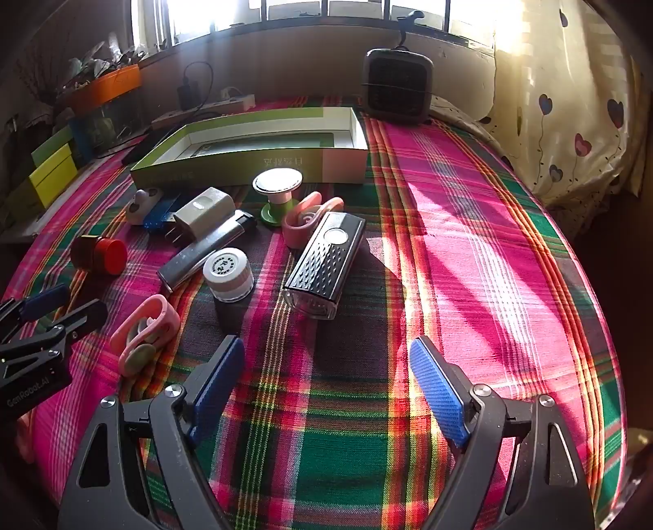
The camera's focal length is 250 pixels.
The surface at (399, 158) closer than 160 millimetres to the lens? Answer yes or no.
no

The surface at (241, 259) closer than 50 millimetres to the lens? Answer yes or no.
no

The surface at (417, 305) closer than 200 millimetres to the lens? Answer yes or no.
yes

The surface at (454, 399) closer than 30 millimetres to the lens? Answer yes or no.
no

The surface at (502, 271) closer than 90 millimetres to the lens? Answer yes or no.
no

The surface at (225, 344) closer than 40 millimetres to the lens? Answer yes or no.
no

